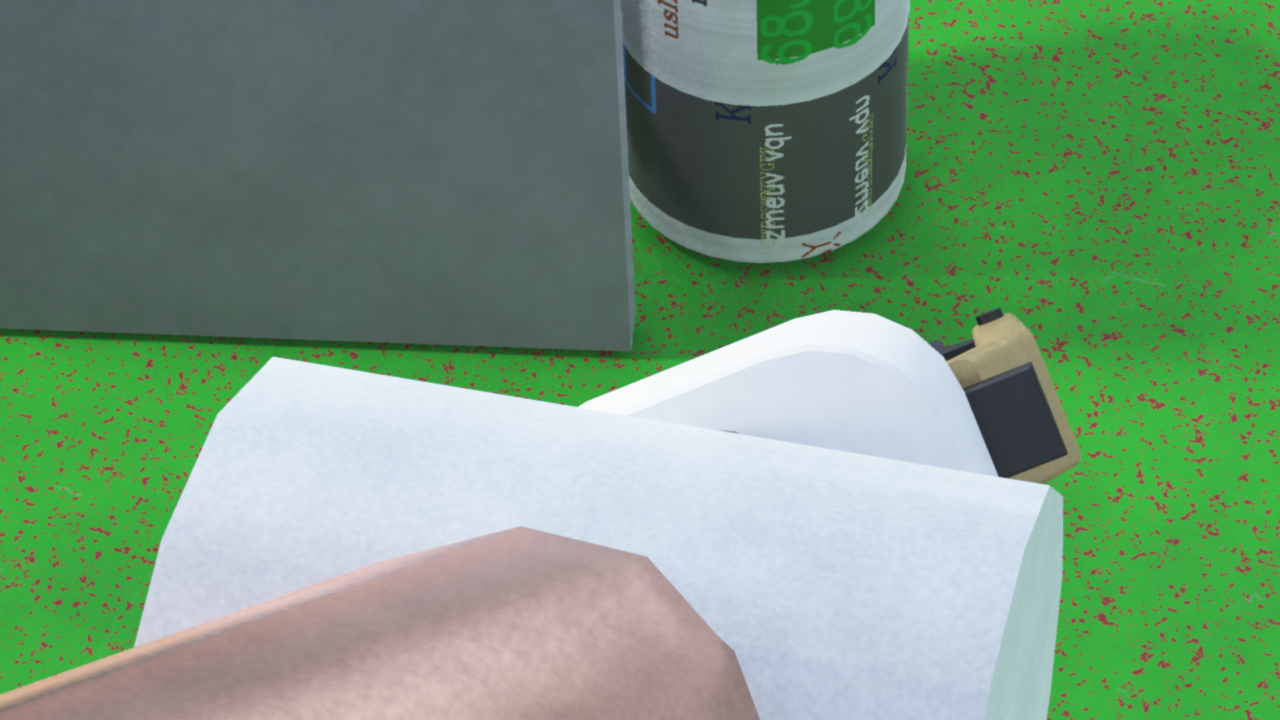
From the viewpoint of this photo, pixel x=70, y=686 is 28.8 centimetres away.
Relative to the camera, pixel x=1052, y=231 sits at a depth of 102.5 centimetres.
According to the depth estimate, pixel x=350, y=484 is 38.3 centimetres from the camera.
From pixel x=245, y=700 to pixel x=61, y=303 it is 72.1 centimetres.
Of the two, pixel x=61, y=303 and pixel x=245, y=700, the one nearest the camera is pixel x=245, y=700.
